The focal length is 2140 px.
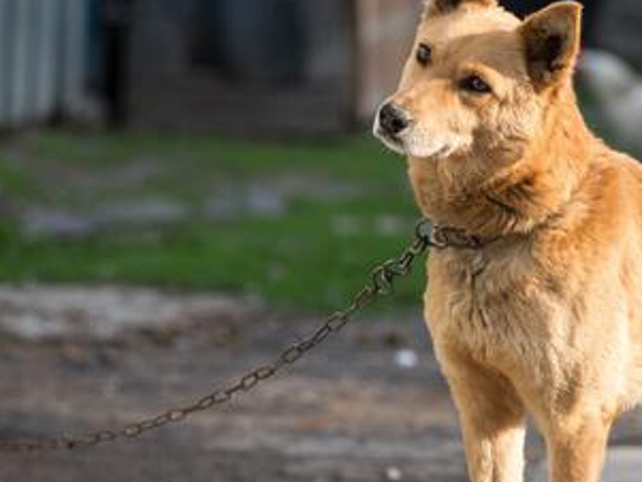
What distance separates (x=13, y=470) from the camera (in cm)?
749

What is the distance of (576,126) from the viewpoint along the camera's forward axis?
17.6 ft

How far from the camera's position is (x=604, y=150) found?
18.2ft

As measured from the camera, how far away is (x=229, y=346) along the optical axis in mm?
9995

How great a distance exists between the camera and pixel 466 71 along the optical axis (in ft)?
16.7

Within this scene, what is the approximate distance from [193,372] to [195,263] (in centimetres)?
255

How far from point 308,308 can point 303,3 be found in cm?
741

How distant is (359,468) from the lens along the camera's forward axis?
769 centimetres

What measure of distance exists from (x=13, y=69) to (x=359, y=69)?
10.1 feet

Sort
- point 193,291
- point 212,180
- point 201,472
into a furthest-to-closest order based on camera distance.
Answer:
point 212,180 → point 193,291 → point 201,472

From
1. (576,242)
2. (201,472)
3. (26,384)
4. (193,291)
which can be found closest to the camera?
(576,242)

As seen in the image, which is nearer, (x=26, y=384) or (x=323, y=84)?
(x=26, y=384)

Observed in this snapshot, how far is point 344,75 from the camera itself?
18.0 m

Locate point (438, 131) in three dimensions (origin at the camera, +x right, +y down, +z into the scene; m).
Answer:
(0.27, -0.26, 4.98)

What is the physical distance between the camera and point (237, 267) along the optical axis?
465 inches

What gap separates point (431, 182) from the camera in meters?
5.26

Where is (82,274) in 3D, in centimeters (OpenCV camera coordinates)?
(-126, 18, 1144)

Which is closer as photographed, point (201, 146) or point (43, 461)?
point (43, 461)

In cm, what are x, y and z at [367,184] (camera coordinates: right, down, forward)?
(35, -42, 1579)

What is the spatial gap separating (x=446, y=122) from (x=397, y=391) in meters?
4.22

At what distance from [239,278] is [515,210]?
6356 millimetres

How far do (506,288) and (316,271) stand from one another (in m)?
6.59

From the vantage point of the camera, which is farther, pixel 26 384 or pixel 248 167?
pixel 248 167
